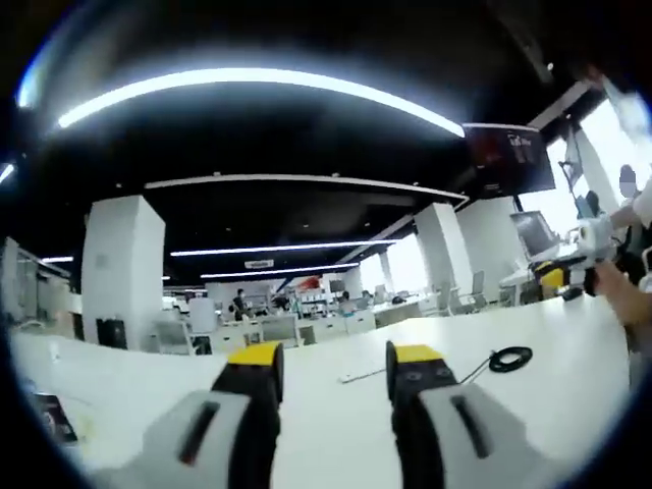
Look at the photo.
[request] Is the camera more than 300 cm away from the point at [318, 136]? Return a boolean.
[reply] False
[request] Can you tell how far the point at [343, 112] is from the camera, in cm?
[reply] 204
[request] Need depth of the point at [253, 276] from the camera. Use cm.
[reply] 523
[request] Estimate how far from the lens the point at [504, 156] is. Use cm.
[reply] 68
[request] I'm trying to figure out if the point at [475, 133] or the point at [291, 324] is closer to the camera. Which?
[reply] point at [475, 133]
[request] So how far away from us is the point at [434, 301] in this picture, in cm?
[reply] 292
